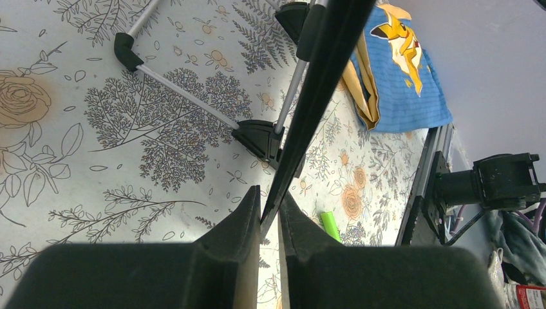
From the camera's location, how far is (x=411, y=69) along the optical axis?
59.3cm

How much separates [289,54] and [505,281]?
85.5 centimetres

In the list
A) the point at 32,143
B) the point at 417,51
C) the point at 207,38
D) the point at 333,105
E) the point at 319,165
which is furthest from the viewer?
the point at 417,51

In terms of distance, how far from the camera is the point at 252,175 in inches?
9.41

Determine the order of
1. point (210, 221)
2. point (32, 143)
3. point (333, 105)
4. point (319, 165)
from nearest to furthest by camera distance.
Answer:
1. point (32, 143)
2. point (210, 221)
3. point (319, 165)
4. point (333, 105)

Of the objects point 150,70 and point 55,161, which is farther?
point 150,70

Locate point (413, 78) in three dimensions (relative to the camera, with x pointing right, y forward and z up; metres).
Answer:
(0.298, 0.588, 0.170)

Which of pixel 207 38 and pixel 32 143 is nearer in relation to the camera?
pixel 32 143

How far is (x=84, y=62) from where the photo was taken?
0.552 ft

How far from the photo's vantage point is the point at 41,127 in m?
0.147

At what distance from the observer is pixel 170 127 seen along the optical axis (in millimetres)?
198

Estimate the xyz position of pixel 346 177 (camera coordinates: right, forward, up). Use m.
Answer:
(0.087, 0.338, -0.025)

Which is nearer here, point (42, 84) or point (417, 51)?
point (42, 84)

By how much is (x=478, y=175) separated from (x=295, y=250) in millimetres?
532

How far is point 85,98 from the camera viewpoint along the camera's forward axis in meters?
0.164

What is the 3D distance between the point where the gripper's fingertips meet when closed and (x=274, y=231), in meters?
0.102

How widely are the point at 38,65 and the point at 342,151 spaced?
0.292 m

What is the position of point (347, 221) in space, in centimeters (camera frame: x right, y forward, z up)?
(8.4, 31.8, -7.3)

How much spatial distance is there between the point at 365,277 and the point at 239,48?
0.860 ft

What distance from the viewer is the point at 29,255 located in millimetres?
133

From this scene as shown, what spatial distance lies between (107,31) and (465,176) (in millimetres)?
565

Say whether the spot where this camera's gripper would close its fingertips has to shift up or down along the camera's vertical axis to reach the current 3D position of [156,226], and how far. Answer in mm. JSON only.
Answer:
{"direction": "down", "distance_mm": 25}

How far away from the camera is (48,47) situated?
157mm

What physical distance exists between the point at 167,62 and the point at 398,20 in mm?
490

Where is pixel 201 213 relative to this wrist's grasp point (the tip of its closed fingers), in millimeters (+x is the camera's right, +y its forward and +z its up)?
(-50, 49, -21)

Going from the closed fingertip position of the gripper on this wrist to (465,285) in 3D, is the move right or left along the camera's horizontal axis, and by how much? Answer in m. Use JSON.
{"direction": "right", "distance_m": 0.024}

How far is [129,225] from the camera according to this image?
165 millimetres
